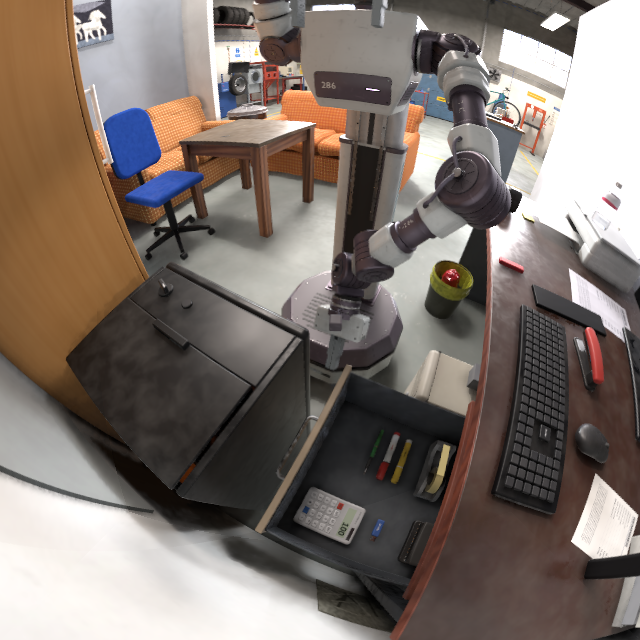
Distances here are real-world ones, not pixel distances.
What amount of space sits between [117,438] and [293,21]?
3.640ft

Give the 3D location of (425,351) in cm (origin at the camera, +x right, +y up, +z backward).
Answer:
(53.5, -16.0, -136.3)

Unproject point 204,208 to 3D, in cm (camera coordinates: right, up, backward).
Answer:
(-95.6, 92.3, -208.9)

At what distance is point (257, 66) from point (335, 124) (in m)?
5.585

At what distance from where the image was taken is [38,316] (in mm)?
385

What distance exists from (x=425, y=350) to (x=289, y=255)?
103.6cm

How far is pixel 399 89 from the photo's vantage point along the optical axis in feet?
1.431

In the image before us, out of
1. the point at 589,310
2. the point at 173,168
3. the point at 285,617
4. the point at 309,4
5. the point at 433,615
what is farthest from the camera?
the point at 309,4

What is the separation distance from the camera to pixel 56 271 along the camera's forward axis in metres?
0.403

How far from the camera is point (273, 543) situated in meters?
0.764

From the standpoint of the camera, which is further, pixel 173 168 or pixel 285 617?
pixel 173 168

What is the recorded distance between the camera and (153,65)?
1744 millimetres

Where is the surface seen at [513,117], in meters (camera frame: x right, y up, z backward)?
(5.748, 6.015, -5.483)

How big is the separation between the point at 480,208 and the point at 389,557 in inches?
28.80

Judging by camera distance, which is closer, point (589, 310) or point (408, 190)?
point (589, 310)

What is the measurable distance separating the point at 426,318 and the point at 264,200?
1.242 metres

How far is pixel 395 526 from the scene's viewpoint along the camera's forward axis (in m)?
0.539

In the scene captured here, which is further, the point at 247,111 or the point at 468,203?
the point at 247,111

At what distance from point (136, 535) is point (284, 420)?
0.405 m

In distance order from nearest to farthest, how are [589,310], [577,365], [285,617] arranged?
[285,617] < [577,365] < [589,310]

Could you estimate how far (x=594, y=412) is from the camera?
0.378m

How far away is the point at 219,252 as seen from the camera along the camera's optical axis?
6.011 ft

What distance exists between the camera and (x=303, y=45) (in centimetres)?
42.2
